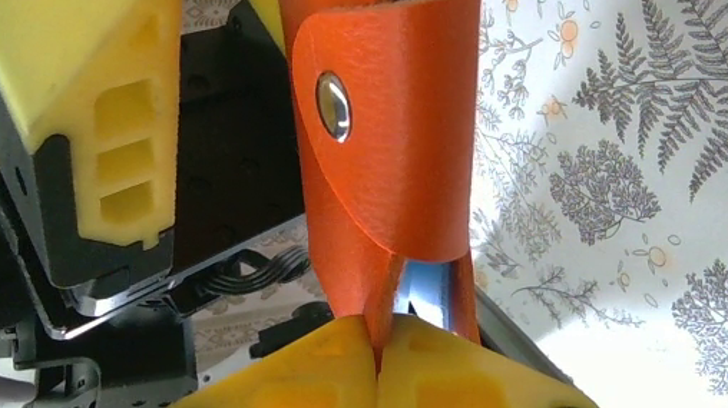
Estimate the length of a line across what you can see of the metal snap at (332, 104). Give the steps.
Physical size ≈ 1.0 cm
Edge pixels: (326, 72), (340, 142)
Apparent size = √((340 − 326)² + (142 − 72)²) = 71 px
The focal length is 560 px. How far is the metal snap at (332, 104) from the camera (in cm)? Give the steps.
Depth = focal length × physical size / apparent size = 560 × 1.0 / 71 = 7.9 cm
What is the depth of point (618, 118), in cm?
27.2
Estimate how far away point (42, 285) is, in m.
0.14
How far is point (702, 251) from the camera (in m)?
0.23
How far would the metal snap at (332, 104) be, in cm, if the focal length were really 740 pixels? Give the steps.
Depth = focal length × physical size / apparent size = 740 × 1.0 / 71 = 10.4 cm
